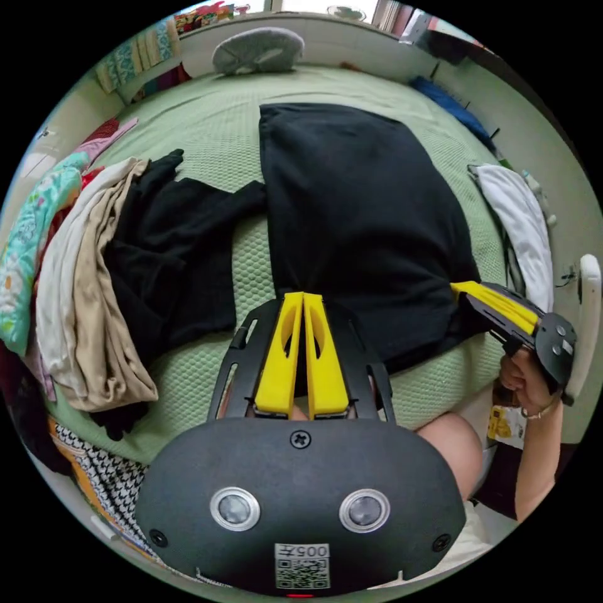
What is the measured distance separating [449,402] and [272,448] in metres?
0.274

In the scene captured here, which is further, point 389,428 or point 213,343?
point 213,343

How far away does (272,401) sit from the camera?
63 mm

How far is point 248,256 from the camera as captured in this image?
0.574 feet

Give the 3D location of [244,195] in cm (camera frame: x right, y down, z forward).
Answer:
(-6.7, -12.2, 16.6)

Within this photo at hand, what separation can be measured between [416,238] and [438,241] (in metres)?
0.045

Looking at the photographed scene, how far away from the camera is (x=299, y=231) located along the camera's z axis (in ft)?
0.576

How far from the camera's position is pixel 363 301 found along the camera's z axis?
0.178m

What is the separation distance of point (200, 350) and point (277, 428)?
154 millimetres

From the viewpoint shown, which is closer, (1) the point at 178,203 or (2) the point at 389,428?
(2) the point at 389,428

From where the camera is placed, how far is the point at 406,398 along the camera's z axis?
0.169 metres

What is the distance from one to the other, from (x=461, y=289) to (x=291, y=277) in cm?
22.2

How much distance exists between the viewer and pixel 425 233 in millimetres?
180

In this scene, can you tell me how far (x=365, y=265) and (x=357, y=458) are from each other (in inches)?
6.55

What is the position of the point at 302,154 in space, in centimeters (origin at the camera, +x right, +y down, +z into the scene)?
(-0.3, -19.8, 17.9)

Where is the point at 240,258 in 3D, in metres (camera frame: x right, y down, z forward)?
(-0.067, -0.050, 0.174)

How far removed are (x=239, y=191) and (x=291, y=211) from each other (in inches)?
2.56

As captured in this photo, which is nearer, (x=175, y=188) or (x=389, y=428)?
(x=389, y=428)

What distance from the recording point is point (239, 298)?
17.3 cm

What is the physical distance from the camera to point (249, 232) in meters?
0.177

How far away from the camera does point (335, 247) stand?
6.66 inches
